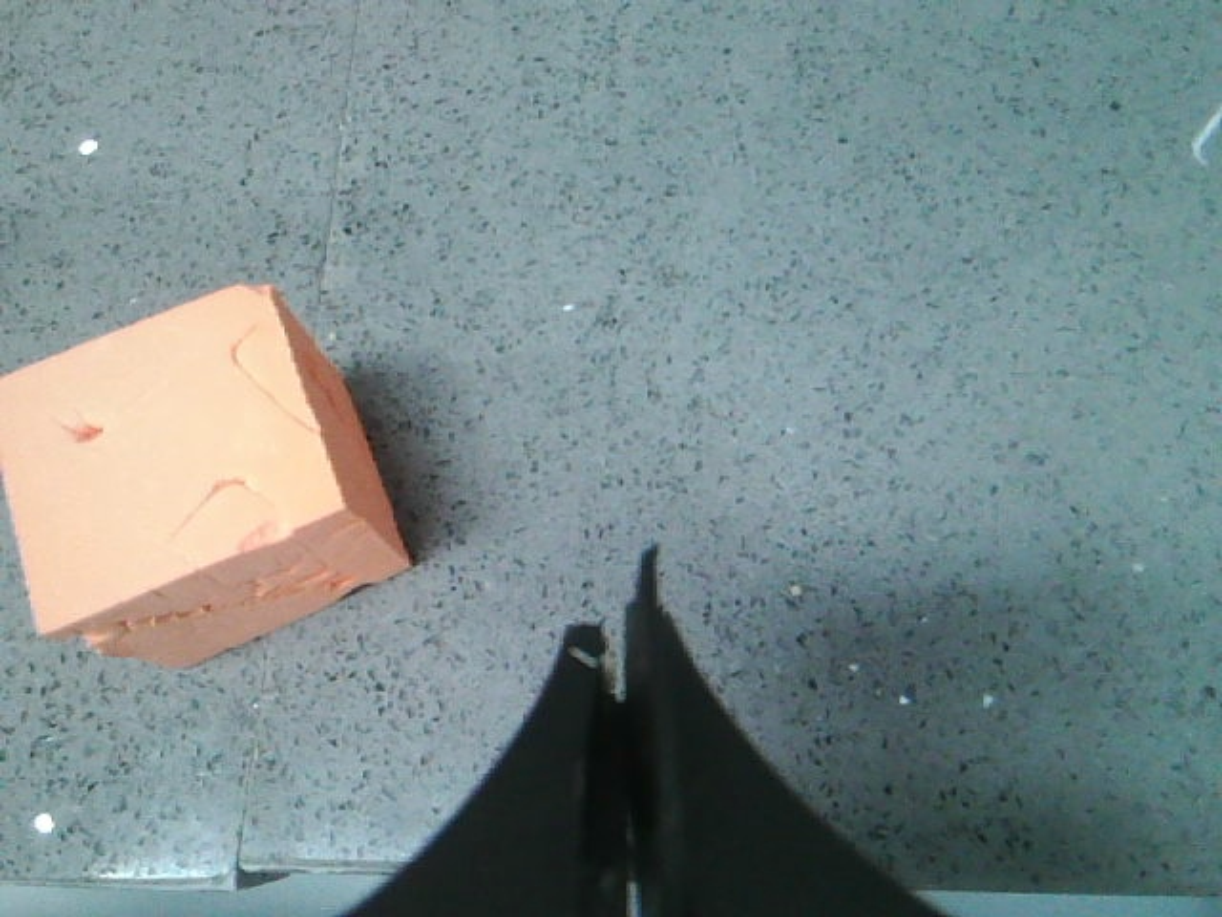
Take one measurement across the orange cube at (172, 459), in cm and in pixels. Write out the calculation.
Actual size ~ 8.1 cm
Edges: (121, 328), (244, 641)
Apparent size = sqrt((244 - 121)**2 + (641 - 328)**2) = 336 px
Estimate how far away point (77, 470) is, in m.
0.20
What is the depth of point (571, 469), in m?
0.26
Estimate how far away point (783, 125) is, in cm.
29.2
